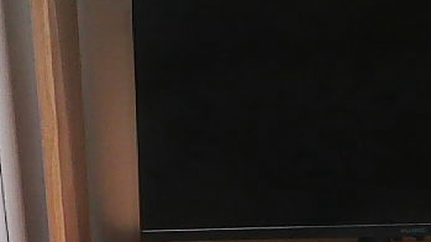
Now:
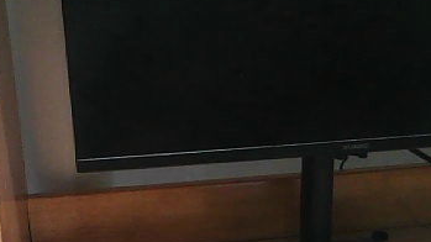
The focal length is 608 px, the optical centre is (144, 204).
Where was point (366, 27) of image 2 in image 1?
[429, 118]
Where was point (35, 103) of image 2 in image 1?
[102, 160]
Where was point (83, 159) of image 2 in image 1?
[148, 230]
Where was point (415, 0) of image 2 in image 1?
out of view
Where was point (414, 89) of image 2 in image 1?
out of view
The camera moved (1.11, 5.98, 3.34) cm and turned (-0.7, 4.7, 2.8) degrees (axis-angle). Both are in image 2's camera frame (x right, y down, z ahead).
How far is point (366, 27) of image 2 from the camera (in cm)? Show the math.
In image 1: (429, 118)
Lens distortion: small
Without the rotation = (429, 118) rotated by (0.7, -4.7, -2.8) degrees = (366, 101)
Disparity in y = 101 − 27 = 74 px
Pixels from centre = 101 − 204 = -103 px
Depth = (focal length × move down − pixels from centre × move ahead) / disparity = (608 × 5.98 − (-103) × 3.34) / 74 = (3635.84 − (-344.02)) / 74 = 3979.86 / 74 = 53.8 cm
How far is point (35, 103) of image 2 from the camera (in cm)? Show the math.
In image 1: (102, 160)
Lens distortion: small
Without the rotation = (102, 160) rotated by (0.7, -4.7, -2.8) degrees = (49, 155)
Disparity in y = 155 − 103 = 52 px
Pixels from centre = 155 − 204 = -49 px
Depth = (focal length × move down − pixels from centre × move ahead) / disparity = (608 × 5.98 − (-49) × 3.34) / 52 = (3635.84 − (-163.66)) / 52 = 3799.5 / 52 = 73.1 cm
